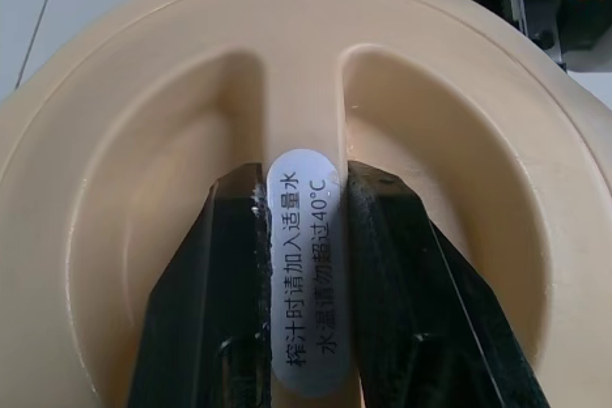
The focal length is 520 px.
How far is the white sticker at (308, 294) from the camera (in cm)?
8.6
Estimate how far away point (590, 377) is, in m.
0.083
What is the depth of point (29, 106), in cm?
10.2
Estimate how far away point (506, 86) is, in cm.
10.7
